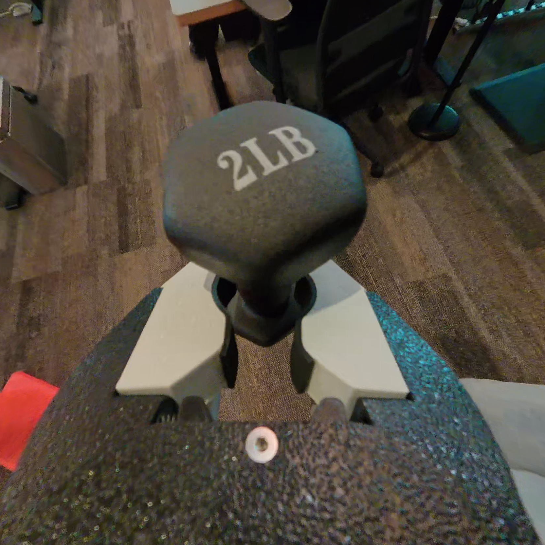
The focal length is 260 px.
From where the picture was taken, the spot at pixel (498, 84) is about 1.45 meters away.
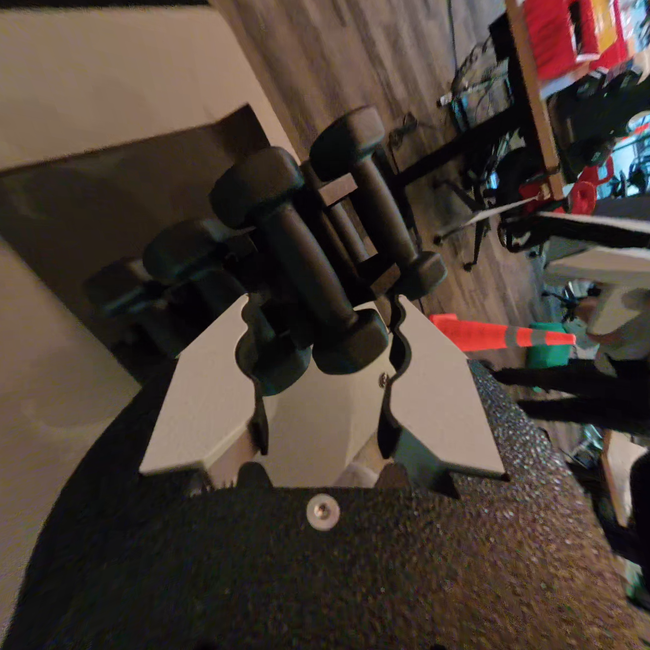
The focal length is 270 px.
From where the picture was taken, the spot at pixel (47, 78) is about 0.31 meters away.
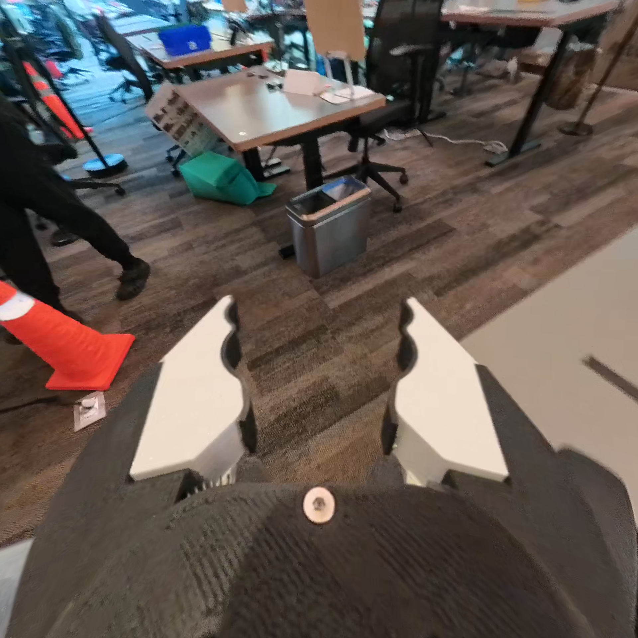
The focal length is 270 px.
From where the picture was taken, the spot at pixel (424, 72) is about 1.46 meters away.
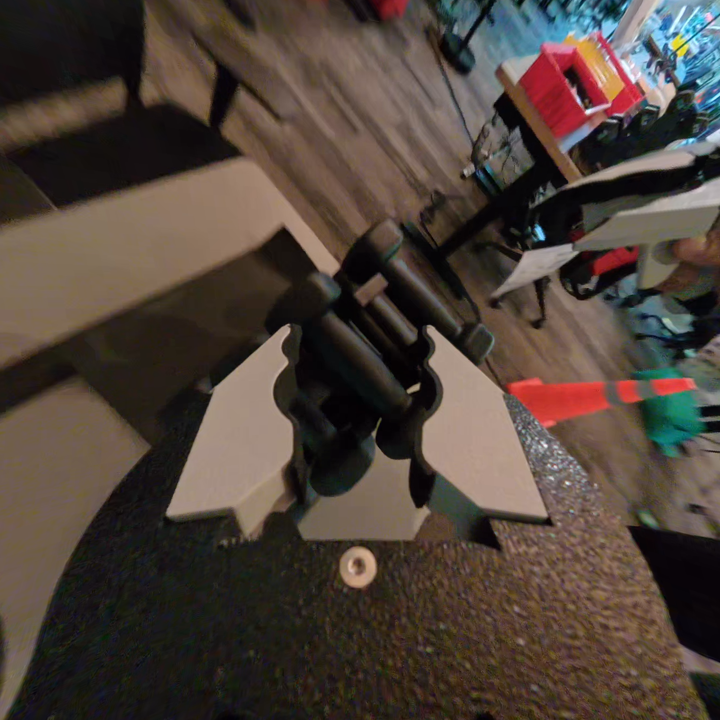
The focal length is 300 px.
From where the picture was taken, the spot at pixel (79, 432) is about 0.34 meters away.
